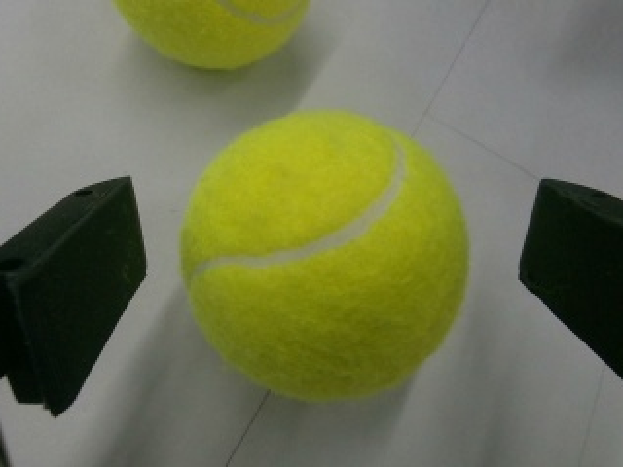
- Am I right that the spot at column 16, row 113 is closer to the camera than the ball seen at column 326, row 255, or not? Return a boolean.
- False
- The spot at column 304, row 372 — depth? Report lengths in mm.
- Roughly 78mm.
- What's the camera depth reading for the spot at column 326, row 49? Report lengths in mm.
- Roughly 168mm.
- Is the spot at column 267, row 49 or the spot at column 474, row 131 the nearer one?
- The spot at column 267, row 49.
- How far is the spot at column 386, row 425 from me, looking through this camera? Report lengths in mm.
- Roughly 124mm.
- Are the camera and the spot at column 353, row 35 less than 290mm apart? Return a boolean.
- True
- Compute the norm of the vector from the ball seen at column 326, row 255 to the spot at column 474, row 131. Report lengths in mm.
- Roughly 120mm.
